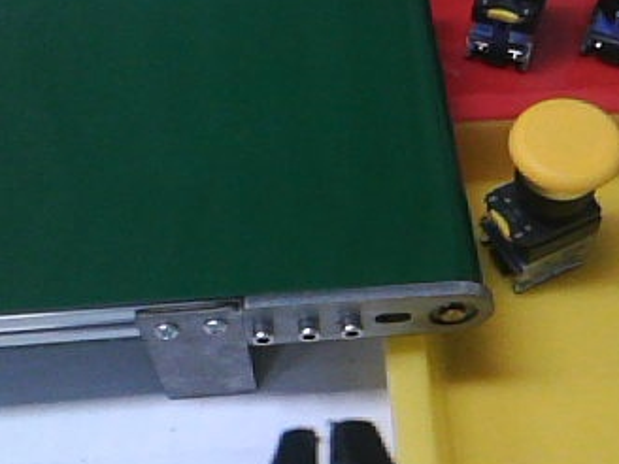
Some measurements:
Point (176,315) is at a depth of 11.5 inches.
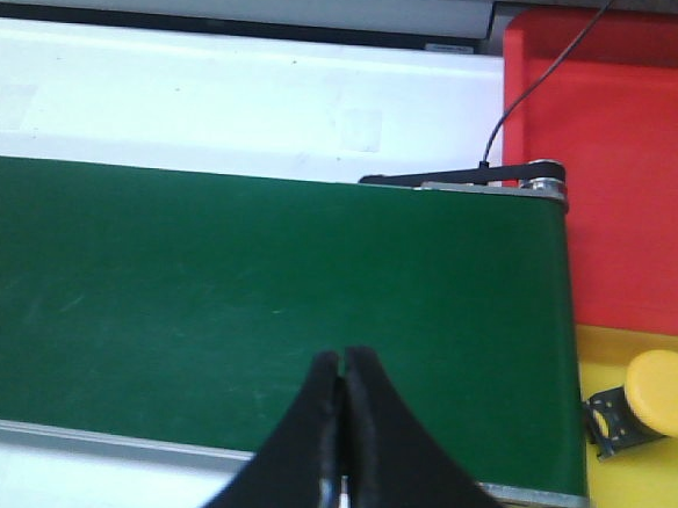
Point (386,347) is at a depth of 10.7 inches.
